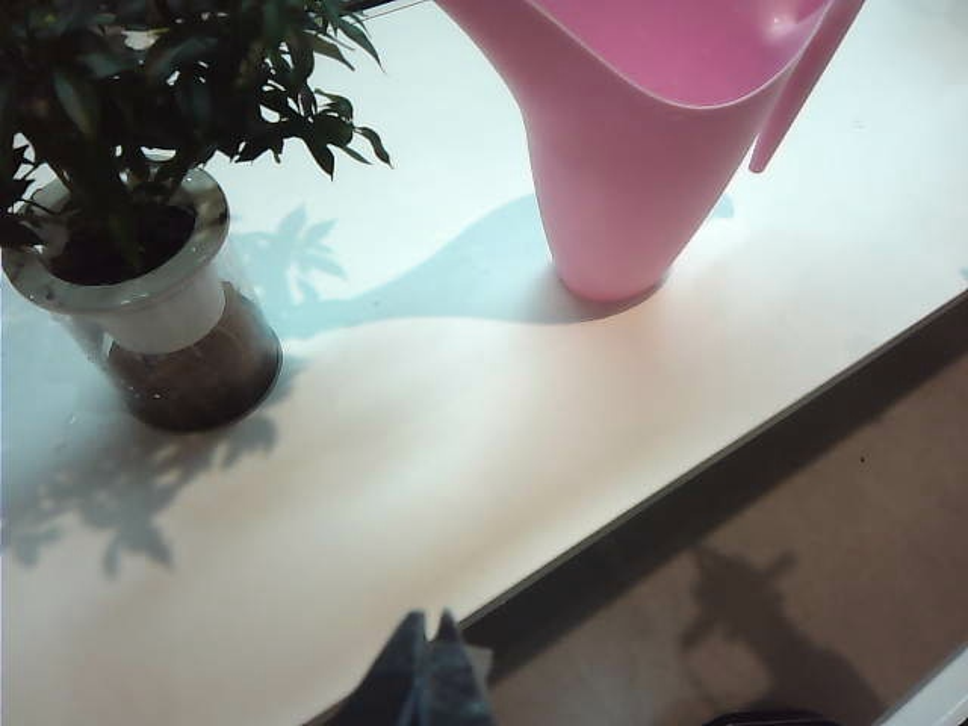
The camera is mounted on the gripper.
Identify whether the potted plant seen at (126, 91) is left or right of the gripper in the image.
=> Easy: left.
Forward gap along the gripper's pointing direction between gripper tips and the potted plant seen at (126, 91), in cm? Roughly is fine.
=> Around 24 cm to go.
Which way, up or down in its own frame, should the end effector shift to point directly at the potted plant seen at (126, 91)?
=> Shift up.
